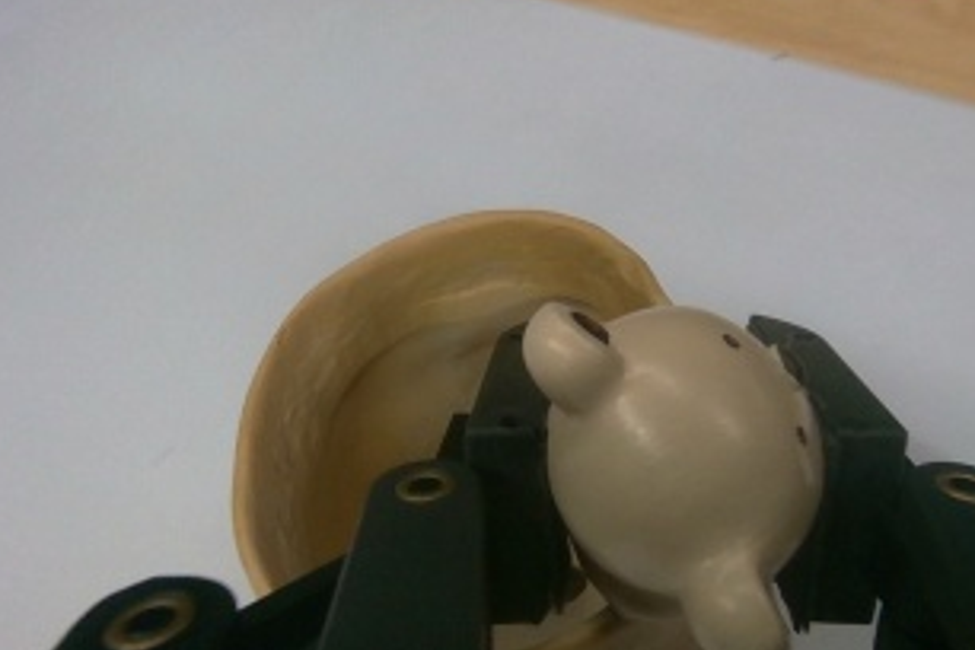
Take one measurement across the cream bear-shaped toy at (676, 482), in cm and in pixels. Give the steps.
True size: about 3.0 cm
Edge pixels: (562, 506), (821, 453)
Size in pixels = sqrt((821 - 562)^2 + (506 - 453)^2) = 264 px
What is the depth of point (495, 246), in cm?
9.7
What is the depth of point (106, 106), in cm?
28.8
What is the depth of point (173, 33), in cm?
31.2
